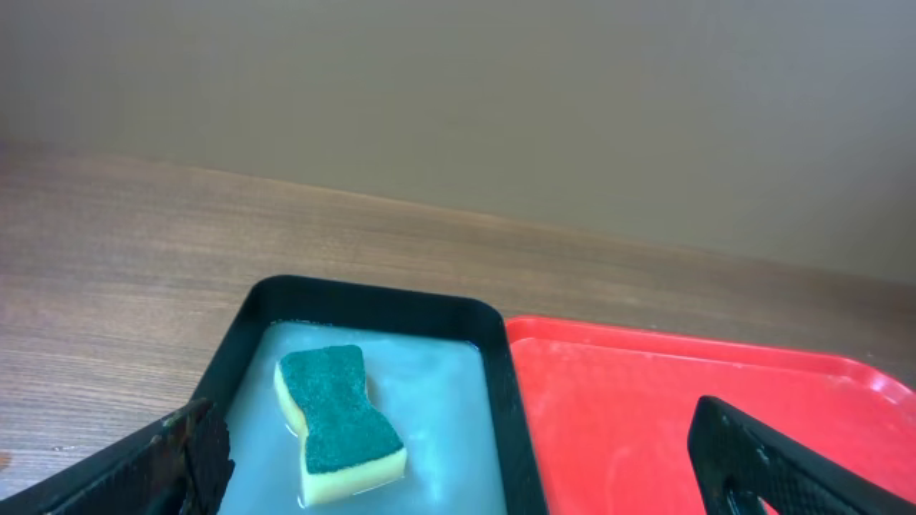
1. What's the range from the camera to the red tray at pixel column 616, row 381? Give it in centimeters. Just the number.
37.7
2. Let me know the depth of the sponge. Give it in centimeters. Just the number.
24.5
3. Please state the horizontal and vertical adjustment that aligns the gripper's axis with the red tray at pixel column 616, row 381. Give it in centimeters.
right by 12.8; down by 18.4
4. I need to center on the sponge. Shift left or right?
left
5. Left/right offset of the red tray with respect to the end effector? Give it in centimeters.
right by 12.8
